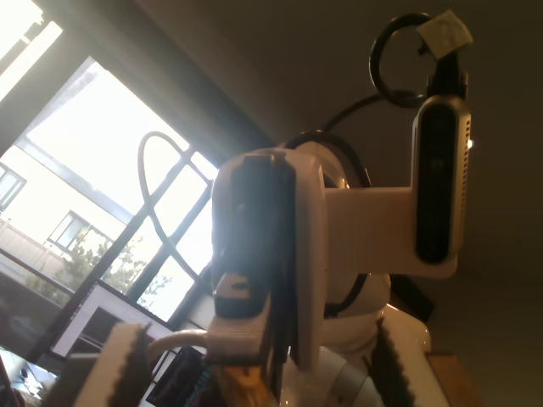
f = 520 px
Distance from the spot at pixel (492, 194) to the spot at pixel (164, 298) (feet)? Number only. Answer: 5.6
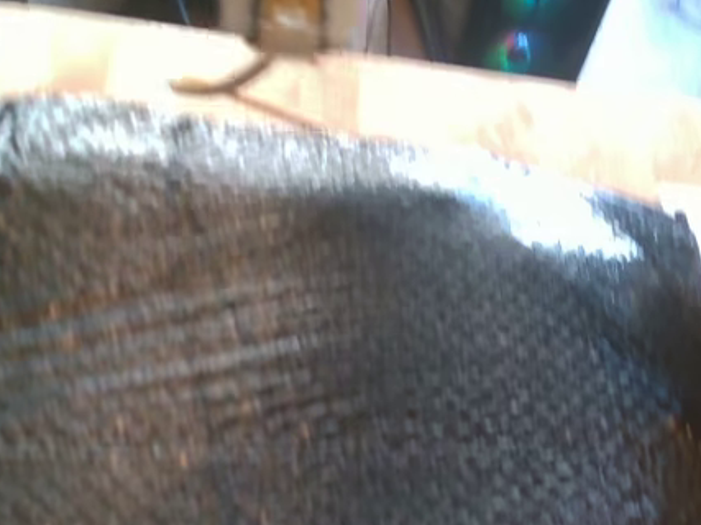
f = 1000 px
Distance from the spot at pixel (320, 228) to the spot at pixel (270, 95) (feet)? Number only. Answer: 0.7
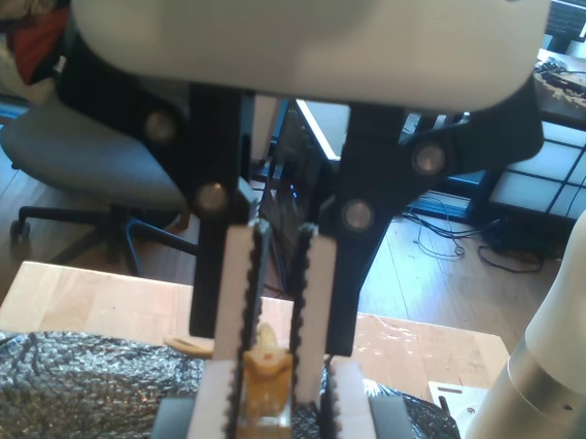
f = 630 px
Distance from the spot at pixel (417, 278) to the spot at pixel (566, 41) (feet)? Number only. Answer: 3.0
